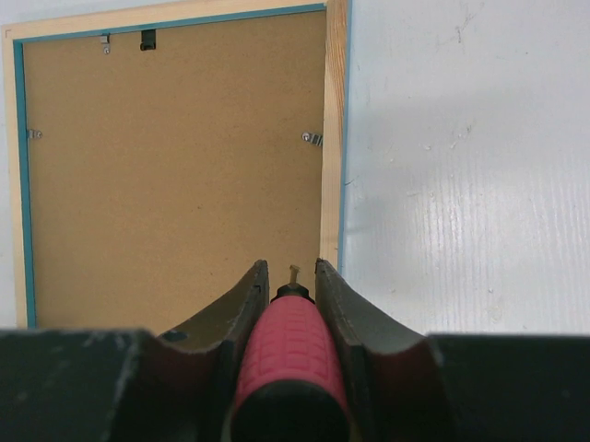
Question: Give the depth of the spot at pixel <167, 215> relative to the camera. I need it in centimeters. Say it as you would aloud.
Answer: thirty-three centimetres

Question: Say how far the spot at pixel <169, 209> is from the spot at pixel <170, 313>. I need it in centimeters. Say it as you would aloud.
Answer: ten centimetres

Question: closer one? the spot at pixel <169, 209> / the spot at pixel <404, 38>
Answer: the spot at pixel <404, 38>

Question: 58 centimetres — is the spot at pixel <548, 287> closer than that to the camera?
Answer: yes

